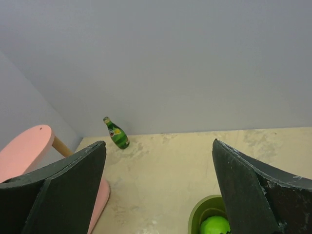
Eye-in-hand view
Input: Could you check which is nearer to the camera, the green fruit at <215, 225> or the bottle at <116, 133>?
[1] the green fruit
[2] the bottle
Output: 1
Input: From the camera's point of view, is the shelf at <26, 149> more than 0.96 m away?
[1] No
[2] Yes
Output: 1
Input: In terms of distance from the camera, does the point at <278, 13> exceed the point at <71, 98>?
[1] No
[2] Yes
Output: 1
